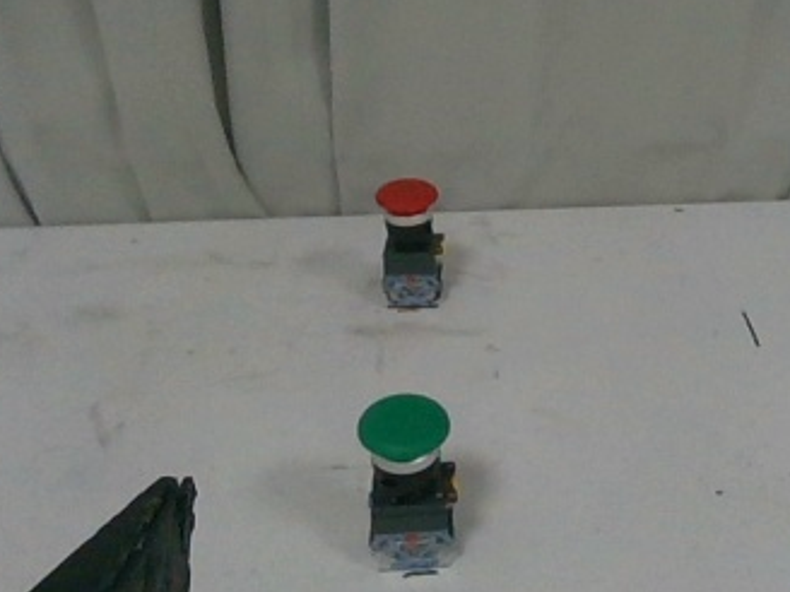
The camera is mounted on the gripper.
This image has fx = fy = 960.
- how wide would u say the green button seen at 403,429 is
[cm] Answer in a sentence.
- The real width of the green button seen at 403,429 is roughly 3.7 cm.
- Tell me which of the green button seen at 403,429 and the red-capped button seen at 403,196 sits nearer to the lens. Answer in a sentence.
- Measured from the camera, the closer of the green button seen at 403,429 and the red-capped button seen at 403,196 is the green button.
